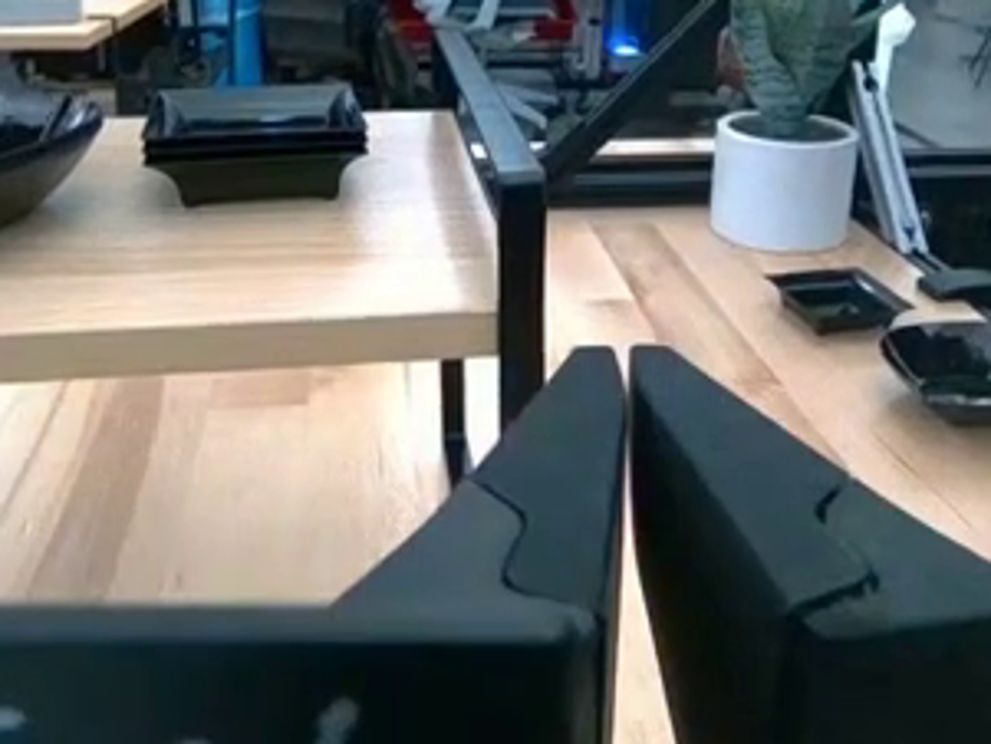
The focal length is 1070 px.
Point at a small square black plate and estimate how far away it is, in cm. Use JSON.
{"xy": [841, 304], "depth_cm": 59.8}
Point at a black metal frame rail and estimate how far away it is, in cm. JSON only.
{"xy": [511, 176], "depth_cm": 23.2}
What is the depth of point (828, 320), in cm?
58.5
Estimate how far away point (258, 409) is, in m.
0.51
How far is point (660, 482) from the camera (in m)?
0.09
